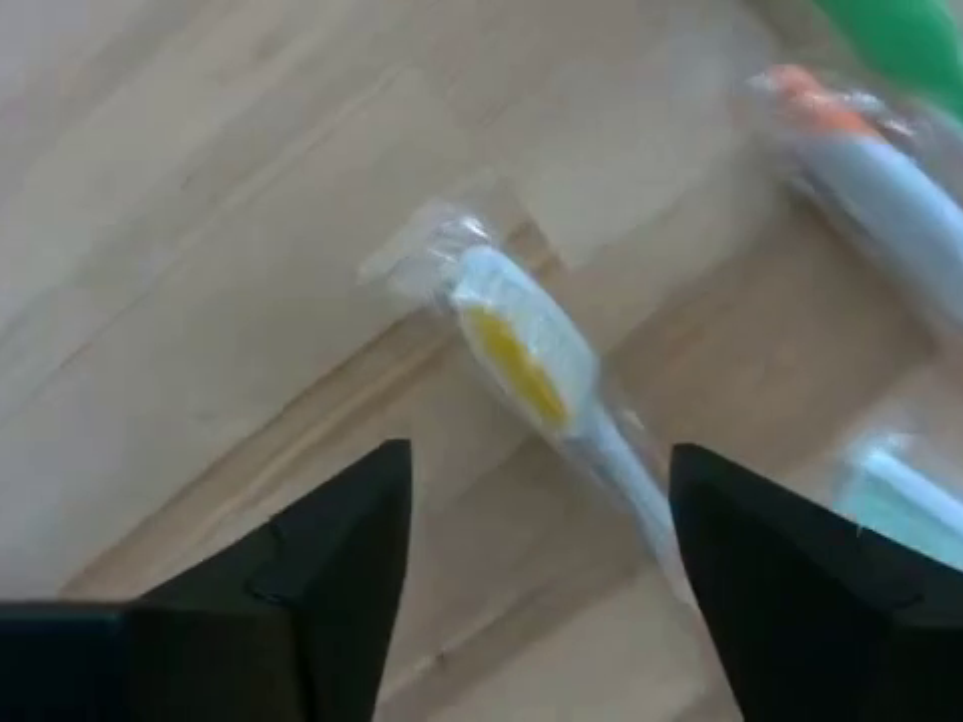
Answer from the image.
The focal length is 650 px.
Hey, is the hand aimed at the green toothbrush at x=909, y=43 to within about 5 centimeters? Nope.
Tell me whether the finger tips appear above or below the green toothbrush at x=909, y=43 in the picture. Below.
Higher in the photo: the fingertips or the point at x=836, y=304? The point at x=836, y=304.
